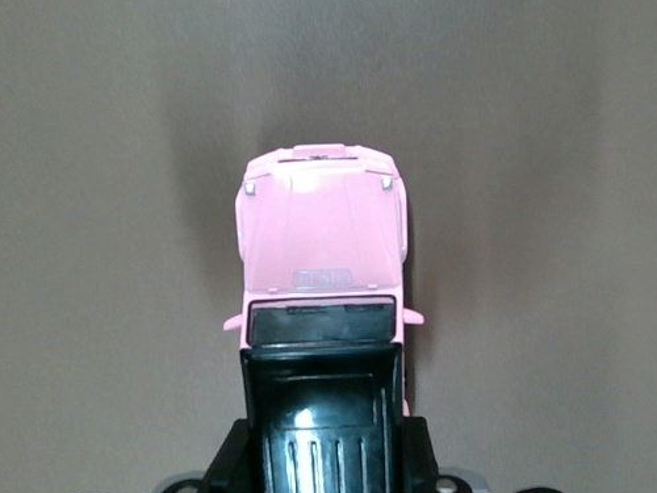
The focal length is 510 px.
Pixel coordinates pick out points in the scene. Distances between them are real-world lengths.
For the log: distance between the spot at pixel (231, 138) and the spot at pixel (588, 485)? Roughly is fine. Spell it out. eighteen centimetres
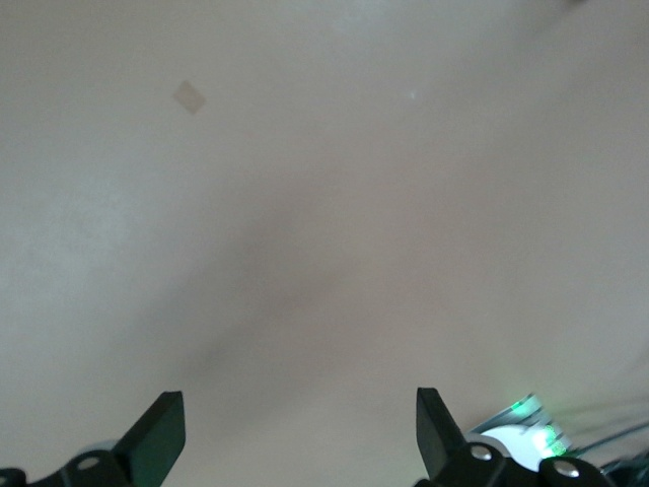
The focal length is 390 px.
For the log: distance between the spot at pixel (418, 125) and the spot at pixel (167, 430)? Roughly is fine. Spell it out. forty-one centimetres
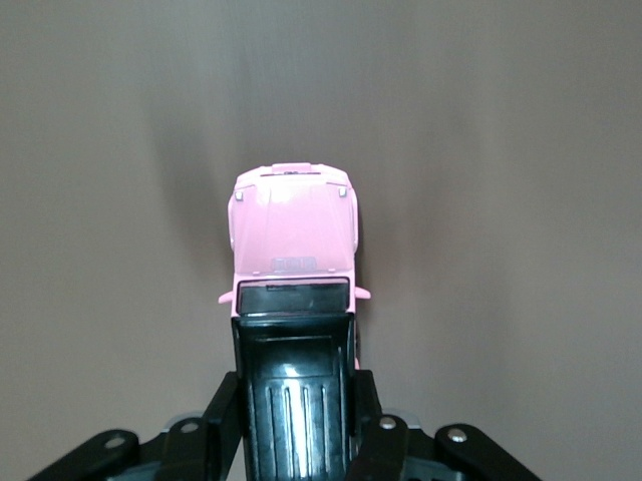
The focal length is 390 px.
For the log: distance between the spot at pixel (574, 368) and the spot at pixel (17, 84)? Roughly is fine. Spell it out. twenty-eight centimetres
